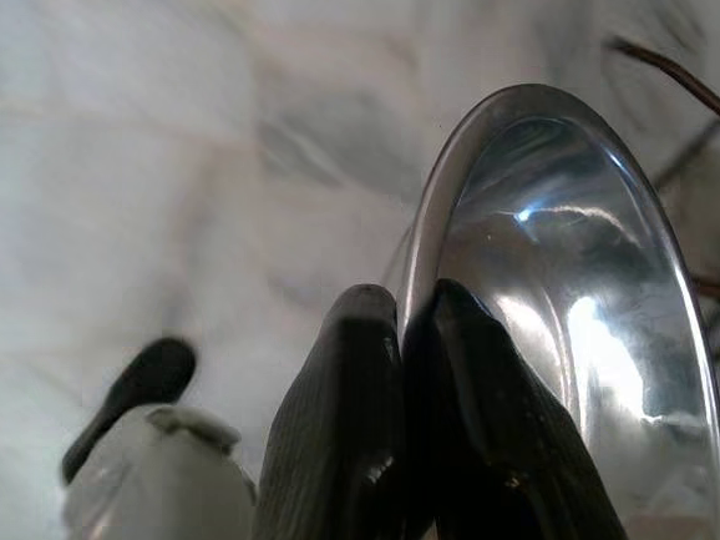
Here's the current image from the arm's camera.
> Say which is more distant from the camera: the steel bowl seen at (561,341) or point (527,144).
the steel bowl seen at (561,341)
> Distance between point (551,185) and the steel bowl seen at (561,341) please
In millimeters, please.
approx. 57 millimeters
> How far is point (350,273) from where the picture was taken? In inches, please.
approx. 28.6 inches
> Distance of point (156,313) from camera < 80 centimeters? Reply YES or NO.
YES
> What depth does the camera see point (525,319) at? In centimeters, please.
approx. 17.4 centimeters
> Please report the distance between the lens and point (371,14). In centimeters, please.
approx. 80.0 centimeters
